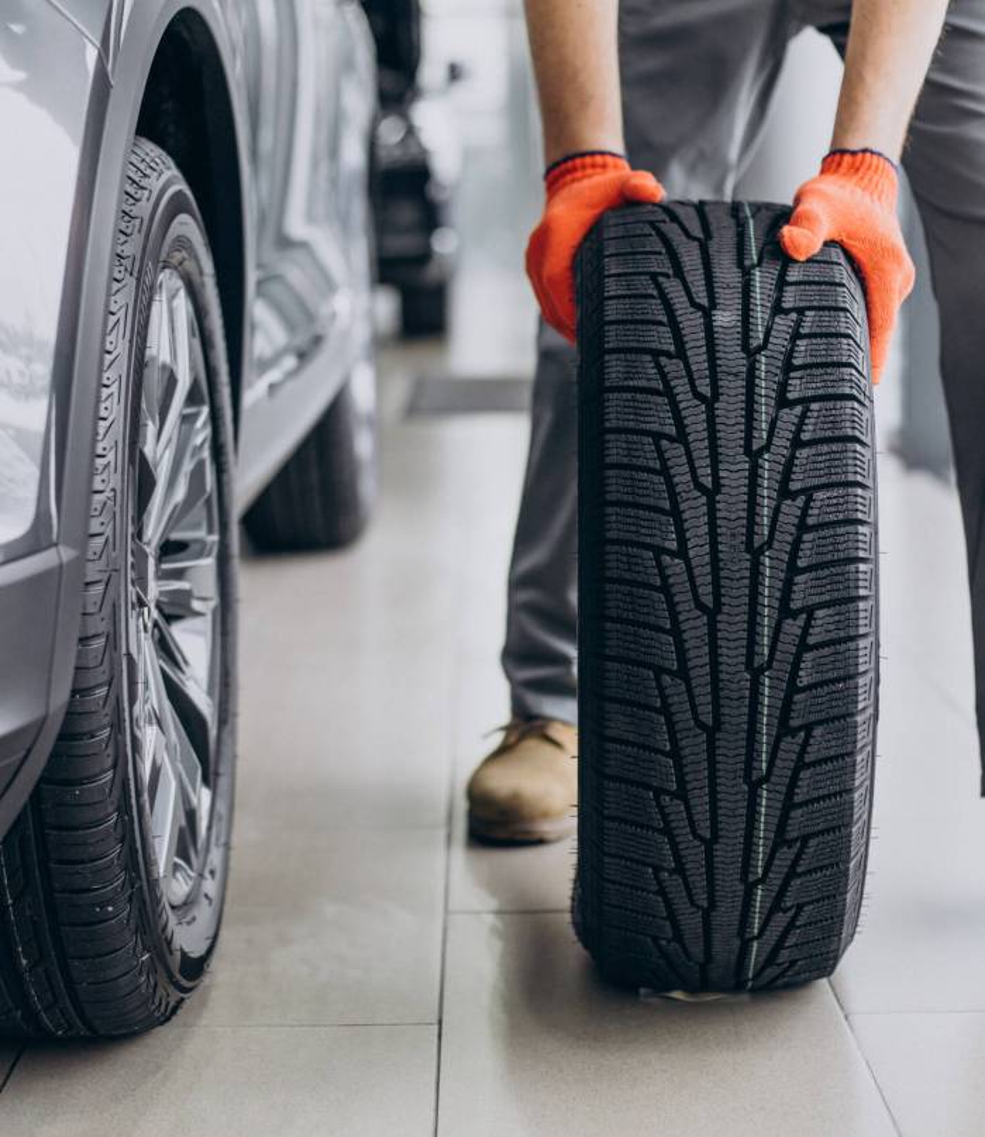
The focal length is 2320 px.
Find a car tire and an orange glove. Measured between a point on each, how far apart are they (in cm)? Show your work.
Car tire: at (720, 603), depth ≈ 189.2 cm
Orange glove: at (858, 231), depth ≈ 197.1 cm
Difference across the image ≈ 33.9 cm
Depth difference = 197.1 - 189.2 = 7.9 cm
Distance = sqrt(difference across the image^2 + depth difference^2) = sqrt(33.9^2 + 7.9^2) = 34.8 cm
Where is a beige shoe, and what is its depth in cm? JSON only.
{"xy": [527, 785], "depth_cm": 240.9}
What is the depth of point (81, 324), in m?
1.698
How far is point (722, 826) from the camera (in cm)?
192.8
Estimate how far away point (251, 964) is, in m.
2.161
